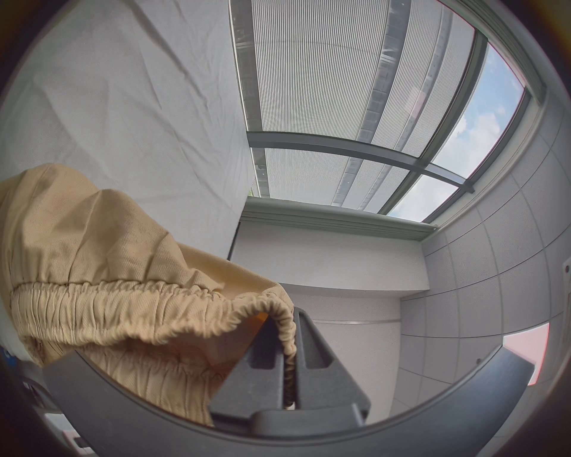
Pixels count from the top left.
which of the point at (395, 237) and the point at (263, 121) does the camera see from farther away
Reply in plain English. The point at (395, 237) is further.
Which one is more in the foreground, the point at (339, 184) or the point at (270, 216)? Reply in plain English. The nearer one is the point at (339, 184).
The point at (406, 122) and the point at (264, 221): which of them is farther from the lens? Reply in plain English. Looks like the point at (264, 221).
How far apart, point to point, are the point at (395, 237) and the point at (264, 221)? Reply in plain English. Somewhere around 1.93 m.
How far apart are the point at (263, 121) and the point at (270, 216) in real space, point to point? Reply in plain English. 1.08 m
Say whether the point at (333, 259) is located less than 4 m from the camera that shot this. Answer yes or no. Yes.
